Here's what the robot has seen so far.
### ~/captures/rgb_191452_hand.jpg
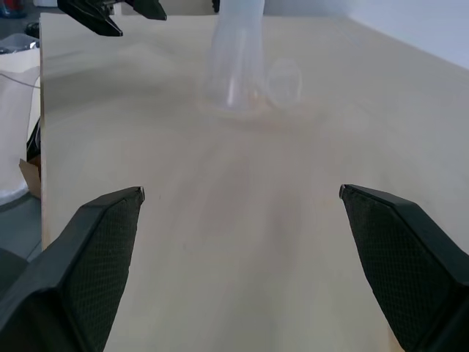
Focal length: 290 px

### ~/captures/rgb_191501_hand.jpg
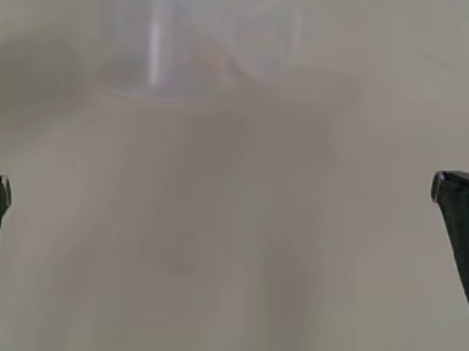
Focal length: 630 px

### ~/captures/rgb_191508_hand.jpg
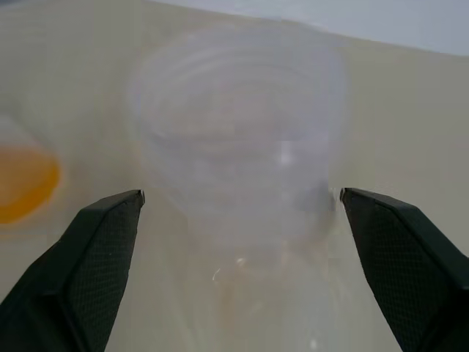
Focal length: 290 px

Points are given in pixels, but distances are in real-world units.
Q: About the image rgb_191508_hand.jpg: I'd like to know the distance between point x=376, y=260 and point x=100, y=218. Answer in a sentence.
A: The actual distance between point x=376, y=260 and point x=100, y=218 is close to 7.3 cm.
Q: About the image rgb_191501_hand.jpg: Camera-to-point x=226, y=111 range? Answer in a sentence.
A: The distance from the camera to point x=226, y=111 is 33.3 cm.
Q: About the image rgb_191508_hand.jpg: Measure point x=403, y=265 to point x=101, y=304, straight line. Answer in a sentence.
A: The distance separating point x=403, y=265 and point x=101, y=304 is roughly 7.1 cm.
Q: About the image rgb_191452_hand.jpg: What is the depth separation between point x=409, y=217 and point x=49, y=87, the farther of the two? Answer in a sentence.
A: Along the depth axis, point x=49, y=87 lies beyond point x=409, y=217 by 28.9 cm.
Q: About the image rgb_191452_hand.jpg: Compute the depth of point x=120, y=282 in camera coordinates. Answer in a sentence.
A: Point x=120, y=282 sits 8.1 cm from the camera.
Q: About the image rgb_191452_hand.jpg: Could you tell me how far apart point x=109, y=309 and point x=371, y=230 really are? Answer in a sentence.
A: The segment joining point x=109, y=309 and point x=371, y=230 has a length of 7.4 cm.
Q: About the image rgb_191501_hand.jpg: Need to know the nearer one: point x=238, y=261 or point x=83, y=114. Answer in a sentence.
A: Between point x=83, y=114 and point x=238, y=261, the nearer to the camera turns out to be point x=238, y=261.
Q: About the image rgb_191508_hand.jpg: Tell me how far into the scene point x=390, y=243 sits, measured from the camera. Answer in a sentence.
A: Looking through the camera, point x=390, y=243 is about 7.2 cm away.
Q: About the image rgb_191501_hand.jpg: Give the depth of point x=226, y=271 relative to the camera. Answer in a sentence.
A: Relative to the camera, point x=226, y=271 sits at a depth of 24.0 cm.
